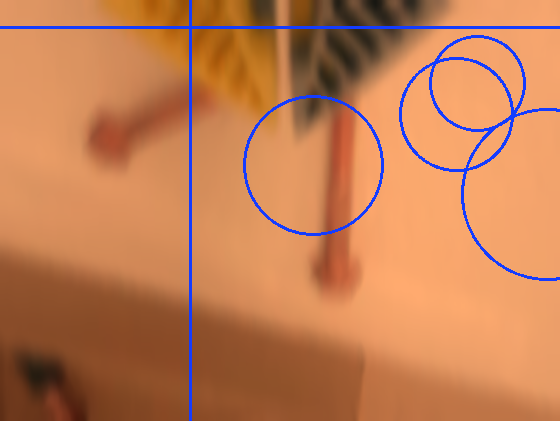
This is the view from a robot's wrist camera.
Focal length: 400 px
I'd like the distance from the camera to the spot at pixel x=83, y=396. 8.4 inches
